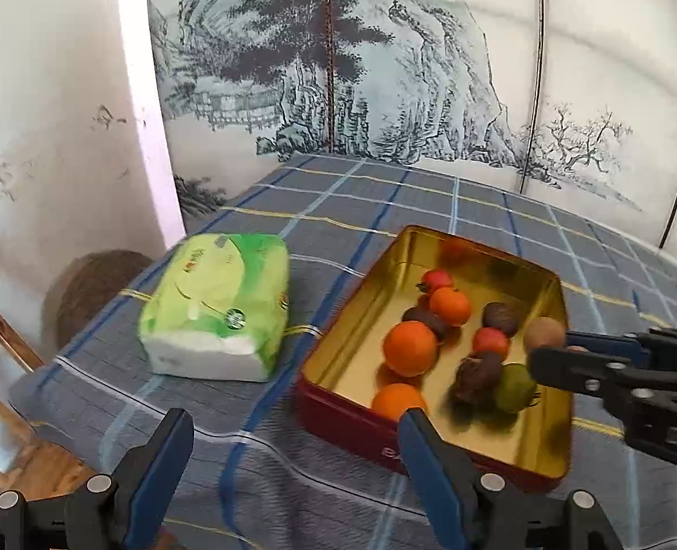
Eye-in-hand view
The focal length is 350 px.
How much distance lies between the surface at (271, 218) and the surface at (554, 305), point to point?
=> 374 millimetres
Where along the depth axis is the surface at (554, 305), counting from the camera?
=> 298 millimetres
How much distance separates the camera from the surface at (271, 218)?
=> 478 millimetres
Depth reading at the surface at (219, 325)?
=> 228 millimetres
